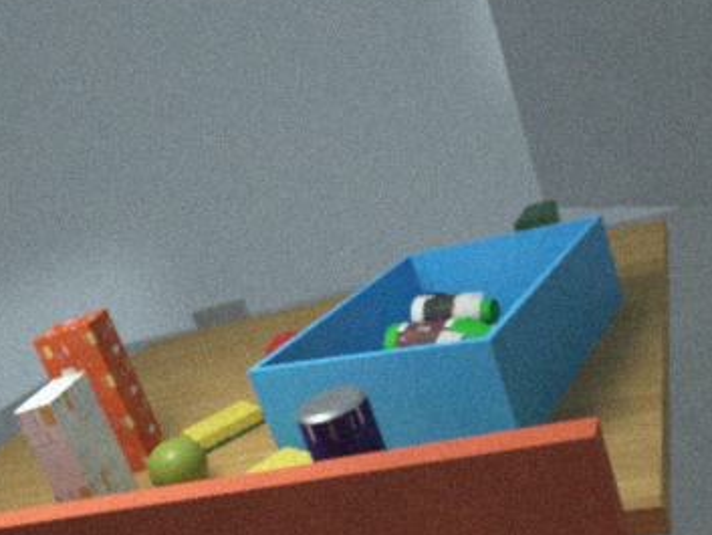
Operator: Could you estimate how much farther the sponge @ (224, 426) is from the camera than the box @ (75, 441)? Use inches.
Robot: 8.1 inches
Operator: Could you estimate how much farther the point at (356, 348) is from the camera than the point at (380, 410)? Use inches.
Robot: 9.3 inches
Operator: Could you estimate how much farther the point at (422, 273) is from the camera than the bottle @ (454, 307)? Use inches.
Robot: 10.9 inches
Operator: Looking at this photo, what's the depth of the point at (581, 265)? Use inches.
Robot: 38.5 inches
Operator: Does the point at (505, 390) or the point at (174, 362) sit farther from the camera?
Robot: the point at (174, 362)
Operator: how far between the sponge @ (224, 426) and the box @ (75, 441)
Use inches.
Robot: 9.4 inches
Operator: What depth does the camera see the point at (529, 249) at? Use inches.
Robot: 44.4 inches
